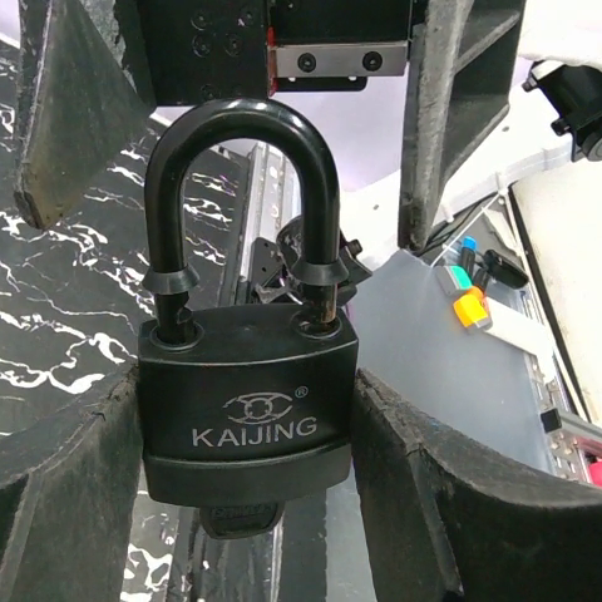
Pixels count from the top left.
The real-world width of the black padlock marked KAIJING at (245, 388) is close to 41 mm.
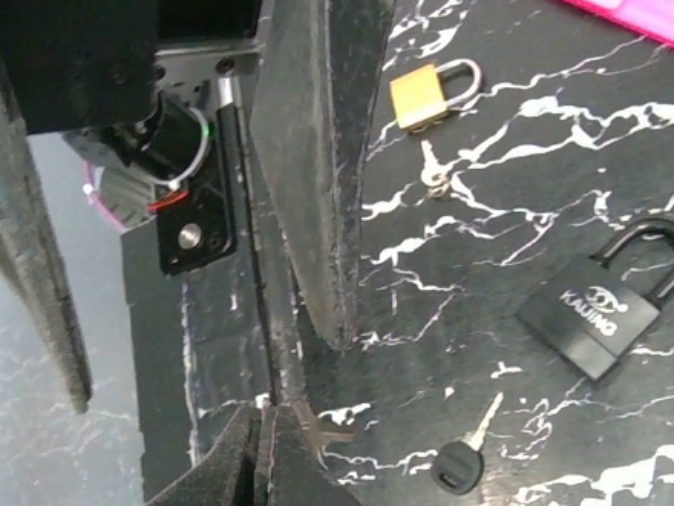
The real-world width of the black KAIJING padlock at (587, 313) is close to 46 mm.
